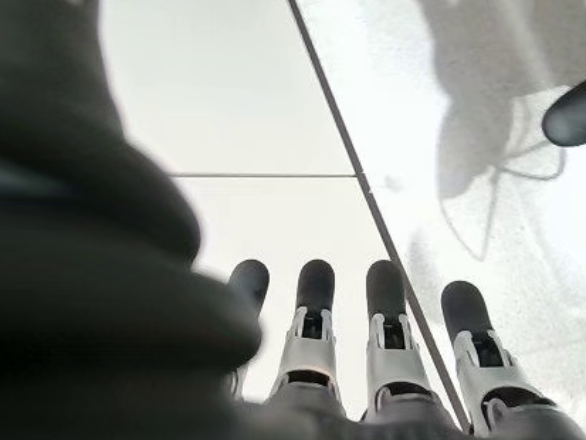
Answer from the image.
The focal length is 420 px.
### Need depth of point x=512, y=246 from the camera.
53.5cm

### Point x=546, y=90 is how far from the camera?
52.0cm

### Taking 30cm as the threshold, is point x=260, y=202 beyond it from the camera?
yes

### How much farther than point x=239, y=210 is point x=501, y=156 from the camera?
21.4cm

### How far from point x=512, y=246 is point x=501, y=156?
11.6cm

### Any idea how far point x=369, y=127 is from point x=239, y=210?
36.5cm

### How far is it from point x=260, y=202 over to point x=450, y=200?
32.7cm

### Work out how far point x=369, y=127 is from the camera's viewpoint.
63.4cm

